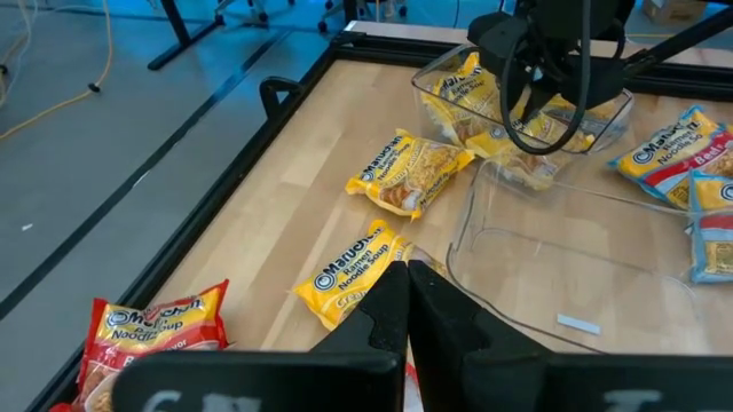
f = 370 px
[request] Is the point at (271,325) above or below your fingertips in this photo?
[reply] below
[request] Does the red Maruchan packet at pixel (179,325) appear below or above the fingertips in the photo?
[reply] below
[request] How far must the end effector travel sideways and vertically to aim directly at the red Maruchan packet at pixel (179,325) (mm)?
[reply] left: 187 millimetres / down: 161 millimetres
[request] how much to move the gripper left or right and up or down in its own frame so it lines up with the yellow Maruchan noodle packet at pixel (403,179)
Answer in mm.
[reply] right: 30 millimetres / down: 65 millimetres
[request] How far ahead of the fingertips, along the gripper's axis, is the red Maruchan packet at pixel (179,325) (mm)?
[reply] 186 millimetres
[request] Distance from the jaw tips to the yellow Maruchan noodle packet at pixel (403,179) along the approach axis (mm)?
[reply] 349 millimetres
